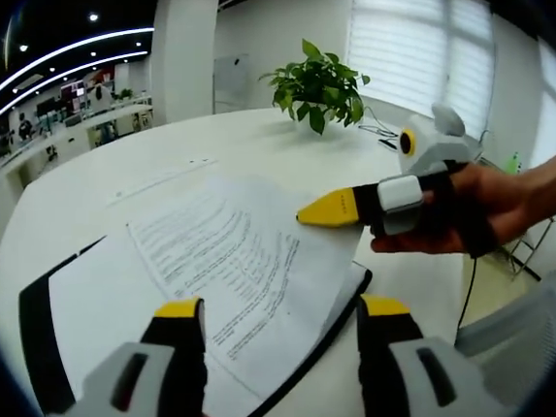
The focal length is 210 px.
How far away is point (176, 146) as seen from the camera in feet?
1.883

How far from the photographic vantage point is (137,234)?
249 millimetres

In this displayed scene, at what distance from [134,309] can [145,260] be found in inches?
2.82

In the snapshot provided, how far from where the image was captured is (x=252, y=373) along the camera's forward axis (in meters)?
0.129

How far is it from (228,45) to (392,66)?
261.3cm

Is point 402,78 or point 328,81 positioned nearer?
point 328,81

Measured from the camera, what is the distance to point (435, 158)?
13.9 centimetres

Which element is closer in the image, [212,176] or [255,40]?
[212,176]

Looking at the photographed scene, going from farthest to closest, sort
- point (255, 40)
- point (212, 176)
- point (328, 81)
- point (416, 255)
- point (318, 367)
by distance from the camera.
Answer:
point (255, 40)
point (328, 81)
point (212, 176)
point (416, 255)
point (318, 367)

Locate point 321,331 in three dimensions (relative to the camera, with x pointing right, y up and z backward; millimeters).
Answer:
(42, -119, -169)

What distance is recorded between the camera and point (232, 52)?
2579 millimetres

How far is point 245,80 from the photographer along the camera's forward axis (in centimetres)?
266.4

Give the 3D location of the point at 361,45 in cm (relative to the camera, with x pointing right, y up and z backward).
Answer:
(92.6, 182.6, -159.5)

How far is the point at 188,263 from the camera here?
0.221 metres

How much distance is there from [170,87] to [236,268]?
8.929 feet

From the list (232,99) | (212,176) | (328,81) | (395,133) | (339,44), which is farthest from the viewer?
(232,99)

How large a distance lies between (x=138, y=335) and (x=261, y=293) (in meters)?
0.141

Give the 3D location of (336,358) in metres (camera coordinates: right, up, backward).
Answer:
(0.055, -0.142, -0.150)

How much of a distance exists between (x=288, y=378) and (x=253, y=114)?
1.140m

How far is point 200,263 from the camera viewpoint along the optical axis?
0.735 ft

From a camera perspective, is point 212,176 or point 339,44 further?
point 339,44

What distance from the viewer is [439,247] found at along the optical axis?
13.9 centimetres

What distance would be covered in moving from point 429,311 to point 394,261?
9.5cm
